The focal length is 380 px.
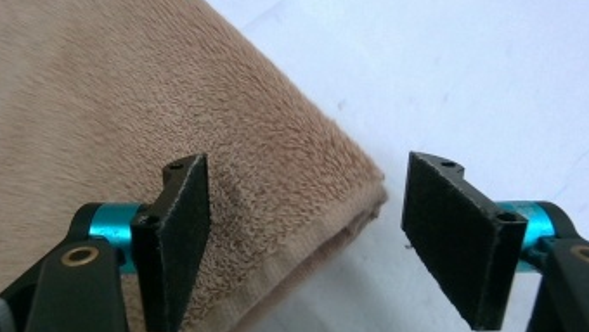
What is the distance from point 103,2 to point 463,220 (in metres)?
0.164

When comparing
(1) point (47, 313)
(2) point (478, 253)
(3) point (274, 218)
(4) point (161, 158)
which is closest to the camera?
(1) point (47, 313)

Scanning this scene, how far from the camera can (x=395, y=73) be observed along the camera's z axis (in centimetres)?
15.7

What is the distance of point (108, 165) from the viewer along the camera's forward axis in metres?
0.123

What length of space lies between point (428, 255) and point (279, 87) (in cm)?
6.5

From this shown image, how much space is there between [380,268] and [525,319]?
1.69 inches

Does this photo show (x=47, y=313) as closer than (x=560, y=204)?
Yes

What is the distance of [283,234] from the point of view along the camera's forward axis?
0.098m

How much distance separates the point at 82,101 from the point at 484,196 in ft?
0.451

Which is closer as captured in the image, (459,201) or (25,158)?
(459,201)

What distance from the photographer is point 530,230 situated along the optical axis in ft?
0.251

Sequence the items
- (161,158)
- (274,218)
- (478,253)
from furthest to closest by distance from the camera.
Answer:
(161,158) > (274,218) > (478,253)

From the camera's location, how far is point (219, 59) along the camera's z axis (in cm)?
13.1

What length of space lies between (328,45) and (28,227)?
0.132 metres

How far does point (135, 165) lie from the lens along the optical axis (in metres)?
0.122

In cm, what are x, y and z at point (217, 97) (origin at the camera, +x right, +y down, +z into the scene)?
(-2.6, -2.3, 12.6)

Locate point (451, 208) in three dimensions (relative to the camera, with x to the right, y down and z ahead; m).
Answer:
(0.033, 0.009, 0.081)

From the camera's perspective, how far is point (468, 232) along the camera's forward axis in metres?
0.076

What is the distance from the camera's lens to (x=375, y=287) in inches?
4.69

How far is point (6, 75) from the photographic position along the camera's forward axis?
149mm

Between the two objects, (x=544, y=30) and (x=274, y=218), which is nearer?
(x=274, y=218)

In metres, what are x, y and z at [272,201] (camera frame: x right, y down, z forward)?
(-0.006, 0.010, 0.104)

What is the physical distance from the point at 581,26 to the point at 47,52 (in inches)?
8.93
